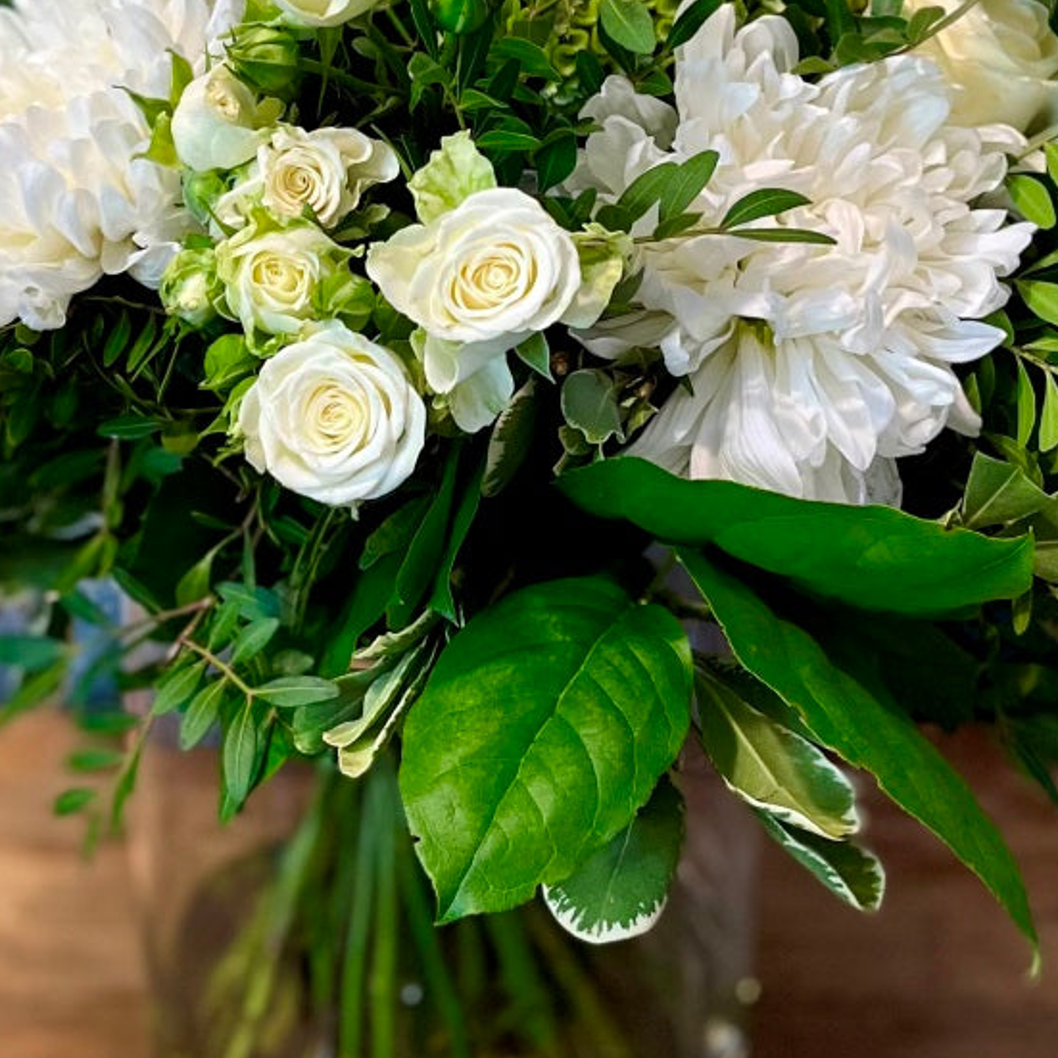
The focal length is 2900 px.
I'm about to grab the white chrysanthemum at pixel x=826, y=302. How wide is it?
=> about 10.6 centimeters
How much length does the large glossy green leaf at pixel x=809, y=536 have?
=> about 9.8 centimeters
what is distance of the large glossy green leaf at pixel x=809, y=536 to the camera
=> about 59.9 centimeters
Give me the depth of the white chrysanthemum at pixel x=826, y=302.
=> about 62.3 centimeters
